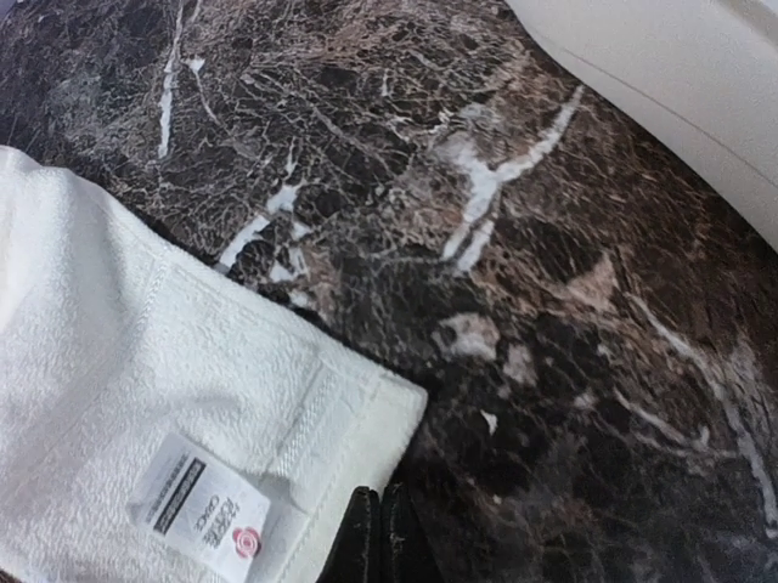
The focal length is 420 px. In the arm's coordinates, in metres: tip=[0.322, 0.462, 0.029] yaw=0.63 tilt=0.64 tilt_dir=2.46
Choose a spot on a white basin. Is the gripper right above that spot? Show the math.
White basin: pixel (689, 66)
Where the gripper would land: (385, 492)
Gap right in the picture ~ 0.067 m
Gap up in the picture ~ 0.086 m
Picture right, in the arm's axes = (cos(yaw), sin(yaw)) = (cos(0.63), sin(0.63)) = (0.808, 0.589)
Picture up, in the arm's axes = (-sin(yaw), cos(yaw)) = (-0.589, 0.808)
Move = gap right * picture right + gap up * picture up = 0.067 * (0.808, 0.589) + 0.086 * (-0.589, 0.808) = (0.003, 0.109) m
Target = tip + move = (0.322, 0.462) + (0.003, 0.109) = (0.325, 0.571) m
Distance to move = sqrt(0.003**2 + 0.109**2) = 0.109 m
Lined up (within 0.02 m)? 0.109 >= 0.02, so no
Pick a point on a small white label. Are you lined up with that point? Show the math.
Small white label: pixel (190, 501)
Where the gripper would land: (385, 492)
Gap right in the picture ~ -0.053 m
Gap up in the picture ~ -0.005 m
Picture right, in the arm's axes = (cos(yaw), sin(yaw)) = (cos(0.63), sin(0.63)) = (0.808, 0.589)
Picture up, in the arm's axes = (-sin(yaw), cos(yaw)) = (-0.589, 0.808)
Move = gap right * picture right + gap up * picture up = -0.053 * (0.808, 0.589) + (-0.005) * (-0.589, 0.808) = (-0.040, -0.035) m
Target = tip + move = (0.322, 0.462) + (-0.040, -0.035) = (0.282, 0.427) m
Distance to move = sqrt((-0.040)**2 + (-0.035)**2) = 0.053 m
Lined up (within 0.02 m)? 0.053 >= 0.02, so no
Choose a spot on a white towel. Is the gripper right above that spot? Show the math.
White towel: pixel (130, 345)
Where the gripper would land: (385, 492)
Gap right in the picture ~ -0.082 m
Gap up in the picture ~ 0.039 m
Picture right, in the arm's axes = (cos(yaw), sin(yaw)) = (cos(0.63), sin(0.63)) = (0.808, 0.589)
Picture up, in the arm's axes = (-sin(yaw), cos(yaw)) = (-0.589, 0.808)
Move = gap right * picture right + gap up * picture up = -0.082 * (0.808, 0.589) + 0.039 * (-0.589, 0.808) = (-0.089, -0.017) m
Target = tip + move = (0.322, 0.462) + (-0.089, -0.017) = (0.233, 0.445) m
Distance to move = sqrt((-0.089)**2 + (-0.017)**2) = 0.091 m
Lined up (within 0.02 m)? 0.091 >= 0.02, so no
